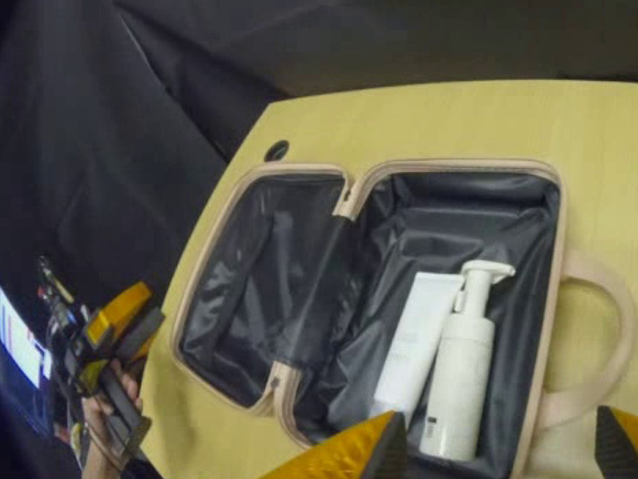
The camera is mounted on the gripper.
the surface at (534, 22) z distance from camera (cm)	42.9
the surface at (308, 50) depth (cm)	66.2
the surface at (268, 377) distance from lens (cm)	40.9
the surface at (264, 368) z distance from camera (cm)	41.9
depth at the surface at (396, 215) (cm)	48.3
the surface at (615, 59) depth (cm)	41.3
depth at the surface at (513, 211) (cm)	40.3
3D dist the surface at (396, 215) to the surface at (268, 377) (cm)	24.4
